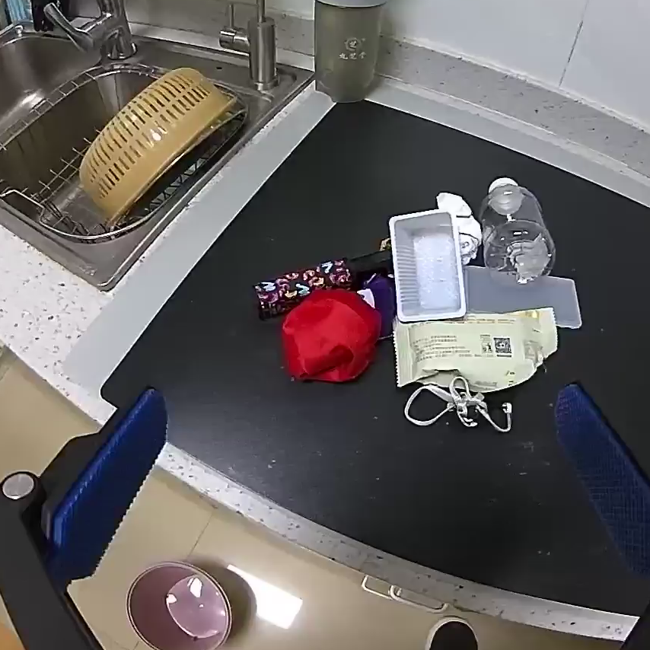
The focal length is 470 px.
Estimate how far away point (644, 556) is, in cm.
6.0
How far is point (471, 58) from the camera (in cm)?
54.9
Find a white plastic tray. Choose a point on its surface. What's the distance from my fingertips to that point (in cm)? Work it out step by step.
Where the fingertips would meet: pixel (355, 378), depth ≈ 13.1 cm
White plastic tray: pixel (427, 262), depth ≈ 36.1 cm
Forward = object depth - fingertip depth = 36.1 - 13.1 = 23.0 cm
Right of the fingertips ≈ 5.5 cm
Down from the fingertips ≈ -3.0 cm
Straight-line distance = √(forward² + right² + down²) = √(23.0² + 5.5² + (-3.0)²) = 23.8 cm
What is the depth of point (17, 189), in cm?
44.9
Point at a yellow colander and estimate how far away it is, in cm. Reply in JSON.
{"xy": [157, 144], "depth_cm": 40.7}
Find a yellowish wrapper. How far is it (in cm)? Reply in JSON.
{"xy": [473, 350], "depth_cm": 32.8}
